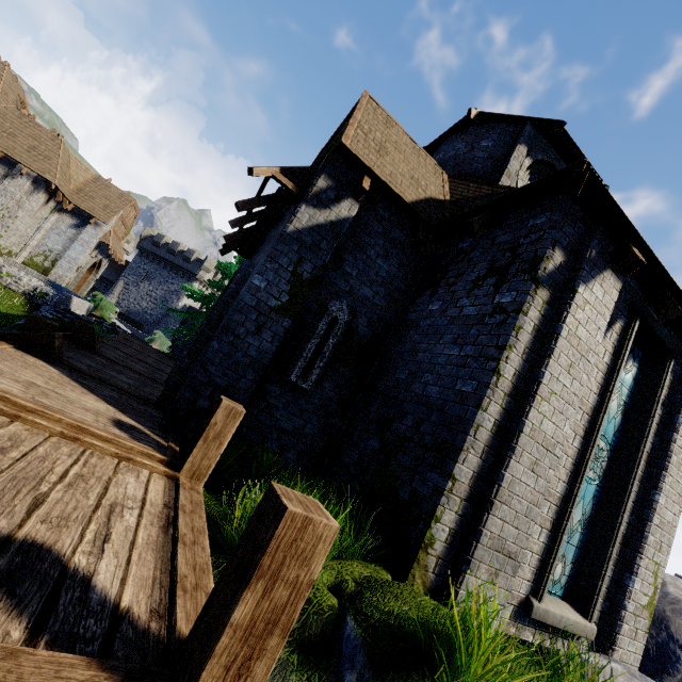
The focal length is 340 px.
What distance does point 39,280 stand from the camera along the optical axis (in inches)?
873

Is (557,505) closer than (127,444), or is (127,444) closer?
(127,444)

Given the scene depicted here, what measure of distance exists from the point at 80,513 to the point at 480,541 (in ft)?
13.8

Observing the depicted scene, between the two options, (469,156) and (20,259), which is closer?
(469,156)

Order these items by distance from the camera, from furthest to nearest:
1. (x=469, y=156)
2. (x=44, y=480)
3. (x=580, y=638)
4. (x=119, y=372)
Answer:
(x=469, y=156), (x=119, y=372), (x=580, y=638), (x=44, y=480)

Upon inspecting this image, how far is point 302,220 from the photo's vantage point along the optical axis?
631 centimetres

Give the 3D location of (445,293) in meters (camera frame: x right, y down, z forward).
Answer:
(2.00, -0.90, 6.50)

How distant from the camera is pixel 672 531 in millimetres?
6203

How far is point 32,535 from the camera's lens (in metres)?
2.23

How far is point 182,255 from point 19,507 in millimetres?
49615

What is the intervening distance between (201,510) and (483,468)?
136 inches

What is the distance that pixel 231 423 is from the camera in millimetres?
4434

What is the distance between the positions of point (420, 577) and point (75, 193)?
1238 inches

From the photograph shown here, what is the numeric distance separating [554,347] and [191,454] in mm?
5037

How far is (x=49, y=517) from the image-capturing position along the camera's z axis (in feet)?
8.10

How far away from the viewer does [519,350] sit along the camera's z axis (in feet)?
15.5

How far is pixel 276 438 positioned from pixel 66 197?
26.8 meters

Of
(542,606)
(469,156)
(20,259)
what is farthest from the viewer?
(20,259)

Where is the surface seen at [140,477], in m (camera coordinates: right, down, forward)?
(-2.23, 1.52, 3.79)

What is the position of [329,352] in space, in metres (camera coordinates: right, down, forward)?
(-0.22, 0.22, 6.72)

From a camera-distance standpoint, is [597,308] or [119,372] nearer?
[597,308]

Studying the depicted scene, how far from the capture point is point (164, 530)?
3064 millimetres

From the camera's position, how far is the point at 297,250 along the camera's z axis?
20.6 feet
